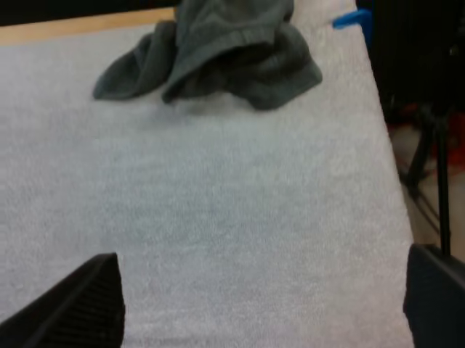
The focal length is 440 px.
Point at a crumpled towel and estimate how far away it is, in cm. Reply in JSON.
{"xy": [218, 51], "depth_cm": 51.4}
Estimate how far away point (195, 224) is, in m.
0.495
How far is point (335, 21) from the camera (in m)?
0.634
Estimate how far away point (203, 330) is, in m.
0.434
